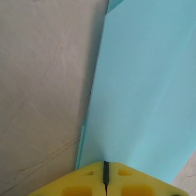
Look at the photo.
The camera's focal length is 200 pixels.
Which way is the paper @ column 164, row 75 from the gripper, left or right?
right
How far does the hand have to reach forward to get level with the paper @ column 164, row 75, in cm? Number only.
3.2
